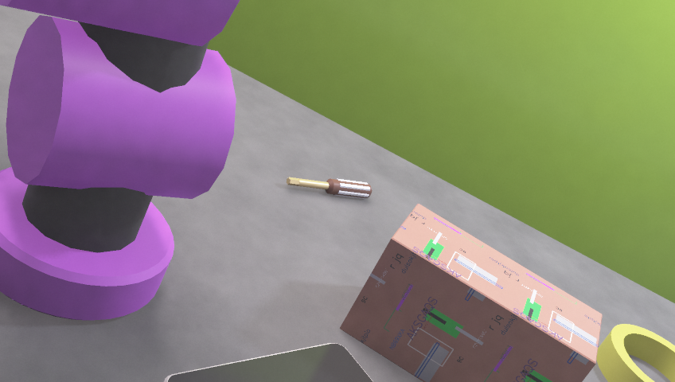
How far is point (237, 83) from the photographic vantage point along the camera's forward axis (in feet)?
2.997

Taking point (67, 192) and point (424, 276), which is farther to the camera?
point (424, 276)

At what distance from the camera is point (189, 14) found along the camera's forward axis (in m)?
0.432

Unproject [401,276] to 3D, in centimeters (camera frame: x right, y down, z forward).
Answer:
(4.4, 5.9, 59.4)

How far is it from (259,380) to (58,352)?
0.119 meters

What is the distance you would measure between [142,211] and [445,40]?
658 mm

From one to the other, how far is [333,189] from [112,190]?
31.4 cm

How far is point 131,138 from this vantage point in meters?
0.469

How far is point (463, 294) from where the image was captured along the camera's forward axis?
0.583 m

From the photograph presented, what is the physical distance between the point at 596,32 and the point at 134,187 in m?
0.730

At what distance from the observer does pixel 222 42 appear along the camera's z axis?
3.833 ft

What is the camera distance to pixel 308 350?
57.5cm

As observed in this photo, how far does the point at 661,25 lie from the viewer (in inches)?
40.78

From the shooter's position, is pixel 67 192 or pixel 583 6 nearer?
pixel 67 192

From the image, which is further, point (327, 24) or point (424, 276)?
point (327, 24)

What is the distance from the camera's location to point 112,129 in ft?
1.513

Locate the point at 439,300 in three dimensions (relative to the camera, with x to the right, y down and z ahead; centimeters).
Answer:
(7.0, 7.5, 59.0)
